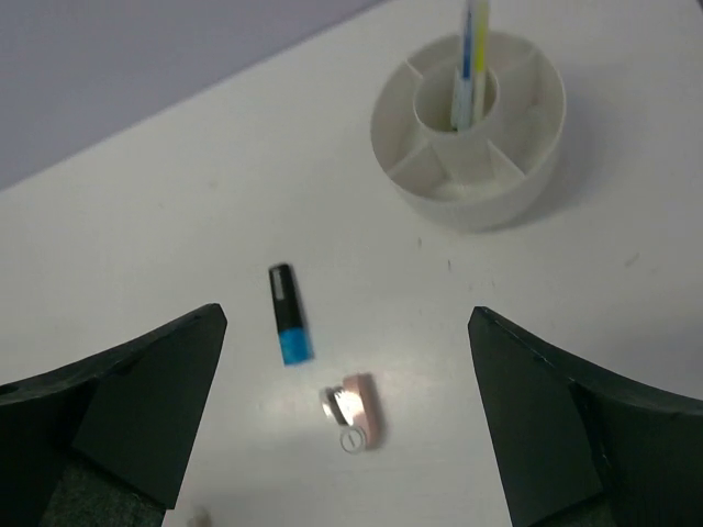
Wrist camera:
Along the viewing direction, how far away is the surface at (416, 335)? Reply in plain English. -> Depth: 16 inches.
How far off is the surface at (447, 256) from whoever took this picture? Reply in plain English. -> That's 16 inches.
is the surface at (380, 380) further away than 22 inches from cam -> No
Depth of the surface at (594, 219) from the viewer? Reply in plain English. -> Roughly 14 inches from the viewpoint.
What is the Euclidean distance between the surface at (594, 219) and the surface at (447, 256)? Reply in plain English. -> I get 5 inches.
the camera and the surface at (498, 109) less than 20 inches apart? -> Yes
